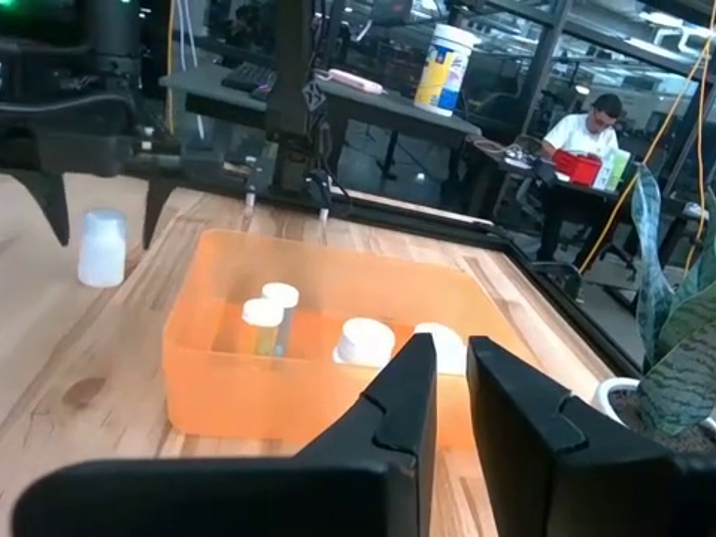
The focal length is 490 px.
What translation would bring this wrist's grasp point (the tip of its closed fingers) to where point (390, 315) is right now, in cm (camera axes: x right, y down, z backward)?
(1.1, 2.9, -38.2)

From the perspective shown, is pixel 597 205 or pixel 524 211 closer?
pixel 597 205

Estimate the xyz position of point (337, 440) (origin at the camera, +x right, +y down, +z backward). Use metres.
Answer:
(-0.002, 0.022, -0.063)

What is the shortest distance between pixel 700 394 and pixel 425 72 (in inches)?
43.78

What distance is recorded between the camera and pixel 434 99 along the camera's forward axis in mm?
1213

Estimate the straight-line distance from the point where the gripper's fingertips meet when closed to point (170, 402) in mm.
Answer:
241

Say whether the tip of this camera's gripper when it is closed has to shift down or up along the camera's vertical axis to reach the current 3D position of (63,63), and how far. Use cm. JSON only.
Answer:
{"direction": "up", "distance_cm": 16.0}

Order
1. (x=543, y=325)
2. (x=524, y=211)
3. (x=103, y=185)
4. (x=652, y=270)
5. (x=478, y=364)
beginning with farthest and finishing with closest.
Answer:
1. (x=524, y=211)
2. (x=103, y=185)
3. (x=543, y=325)
4. (x=652, y=270)
5. (x=478, y=364)

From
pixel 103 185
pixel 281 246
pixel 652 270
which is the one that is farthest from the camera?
pixel 103 185

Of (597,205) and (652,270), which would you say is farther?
(597,205)

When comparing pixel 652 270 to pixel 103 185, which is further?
pixel 103 185

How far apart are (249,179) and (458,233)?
33.9 centimetres

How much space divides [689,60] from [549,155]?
1.772 m

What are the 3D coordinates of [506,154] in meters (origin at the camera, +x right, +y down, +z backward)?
(0.752, -0.577, -2.371)

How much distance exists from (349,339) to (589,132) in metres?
2.713

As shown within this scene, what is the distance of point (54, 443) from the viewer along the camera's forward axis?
283mm

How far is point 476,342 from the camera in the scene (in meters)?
0.099

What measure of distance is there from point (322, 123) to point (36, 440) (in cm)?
52.9

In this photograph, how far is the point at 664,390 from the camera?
0.902ft

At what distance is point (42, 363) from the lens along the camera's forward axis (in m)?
0.337

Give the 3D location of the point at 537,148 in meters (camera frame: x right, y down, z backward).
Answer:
(0.978, -0.654, -2.529)

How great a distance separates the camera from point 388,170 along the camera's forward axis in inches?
131.75

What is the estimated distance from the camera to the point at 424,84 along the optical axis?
1220mm

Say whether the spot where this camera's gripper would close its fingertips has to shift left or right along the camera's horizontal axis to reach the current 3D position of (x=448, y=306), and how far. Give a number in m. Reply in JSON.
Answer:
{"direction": "right", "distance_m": 0.071}

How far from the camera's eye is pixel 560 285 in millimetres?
675

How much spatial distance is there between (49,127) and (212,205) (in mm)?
342

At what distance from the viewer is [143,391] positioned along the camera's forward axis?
0.333 meters
